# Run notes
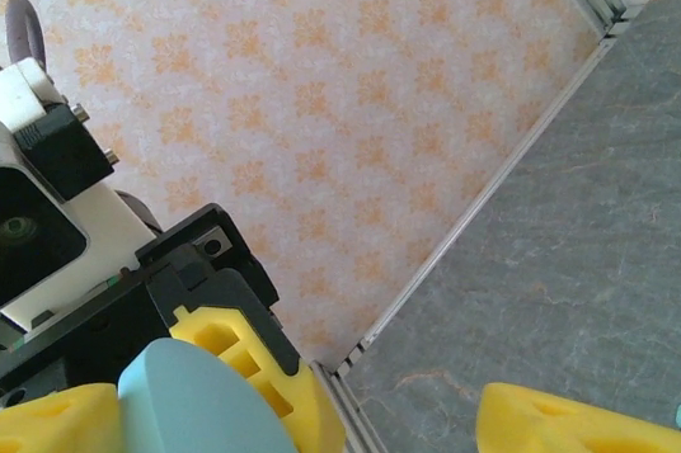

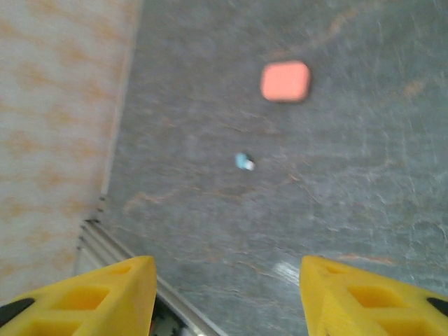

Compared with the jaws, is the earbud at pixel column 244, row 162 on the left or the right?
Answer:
right
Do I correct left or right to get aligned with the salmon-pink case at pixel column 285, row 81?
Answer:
right
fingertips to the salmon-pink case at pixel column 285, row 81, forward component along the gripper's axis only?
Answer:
267 mm
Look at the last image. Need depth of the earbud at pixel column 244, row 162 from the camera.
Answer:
368 mm
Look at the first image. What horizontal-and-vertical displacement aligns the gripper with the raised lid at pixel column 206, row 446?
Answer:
left 17 mm; down 1 mm
